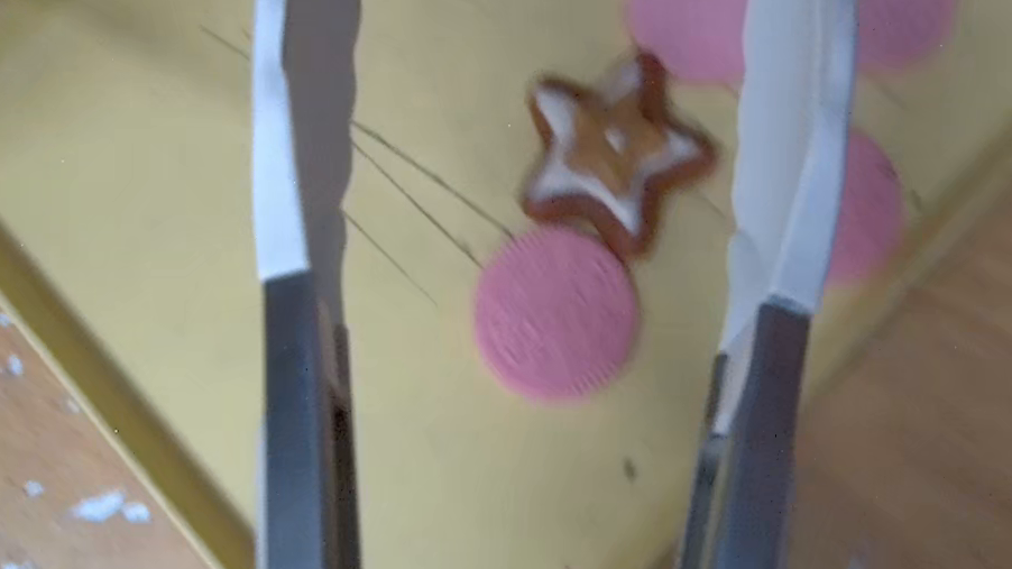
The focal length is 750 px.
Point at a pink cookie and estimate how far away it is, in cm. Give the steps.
Position in the image: (552, 294)
Edge pixels: (555, 227), (555, 401)
Size in the image = 401 - 227 = 174 px
Real size ≈ 4.3 cm
Depth = focal length * real size / size in the image = 750 * 4.3 / 174 = 18.5 cm
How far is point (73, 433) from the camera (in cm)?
19.6
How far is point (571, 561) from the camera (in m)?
0.18
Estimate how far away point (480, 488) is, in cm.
18.8
